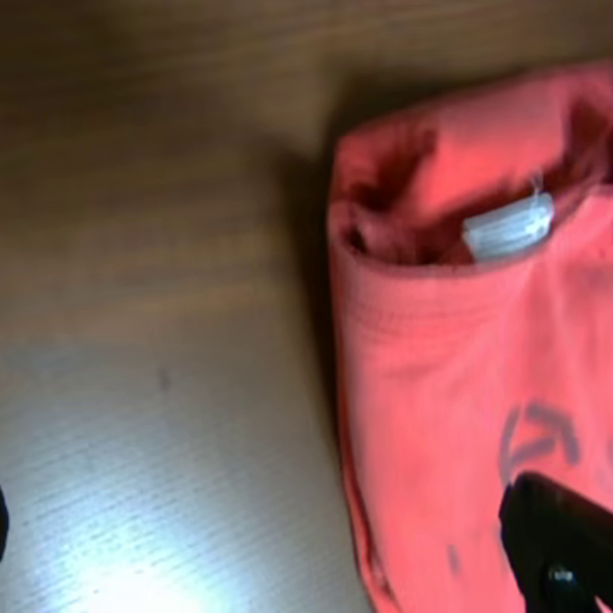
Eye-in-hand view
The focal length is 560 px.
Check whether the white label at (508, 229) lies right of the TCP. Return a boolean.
true
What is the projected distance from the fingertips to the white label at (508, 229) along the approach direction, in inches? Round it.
4in
